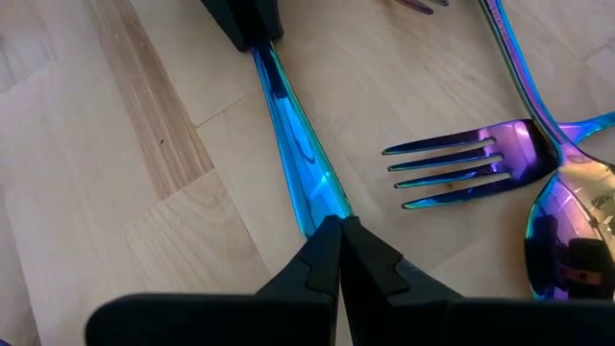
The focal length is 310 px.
* **the point at (252,219) distance to camera:** 4.7 in.
* **the point at (570,52) depth (from camera):** 4.4 in.
* **the point at (261,229) distance from the point at (570,52):** 5.1 in.
* **the point at (48,220) distance from viewpoint:** 5.3 in.
* **the point at (103,299) z distance from camera:** 4.8 in.
* **the point at (174,124) camera depth:** 5.3 in.
* **depth of the point at (269,247):** 4.5 in.
